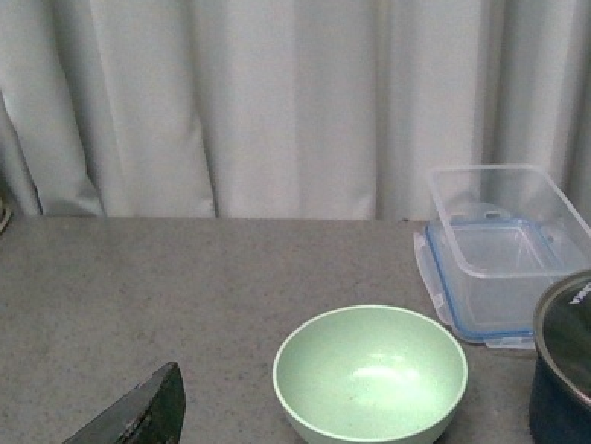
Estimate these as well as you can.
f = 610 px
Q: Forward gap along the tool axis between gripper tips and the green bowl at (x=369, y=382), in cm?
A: About 28.4 cm.
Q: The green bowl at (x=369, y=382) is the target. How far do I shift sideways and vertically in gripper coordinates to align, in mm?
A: Left 11 mm, down 267 mm.
